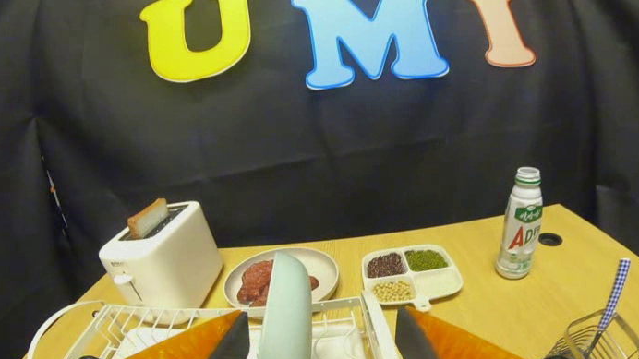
Prompt: Tell me how far into the scene pixel (458, 61) sits, measured from the camera.
Response: about 66.4 cm

Prompt: For the log: distance between pixel (532, 65) and pixel (76, 175)?
Response: about 138.2 cm

Prompt: Let me know the depth of pixel (544, 257).
Response: about 40.8 cm

Prompt: How far from the camera would you say pixel (76, 175) is?
Response: about 68.8 cm

Prompt: Need depth of pixel (267, 48) from the camera.
Response: about 65.7 cm

Prompt: depth of pixel (532, 65)
Response: about 65.3 cm

Prompt: Estimate the distance between the camera and pixel (406, 69).
Response: about 67.1 cm

Prompt: Between pixel (406, 69) and pixel (267, 48), how far is it?
Response: about 33.9 cm

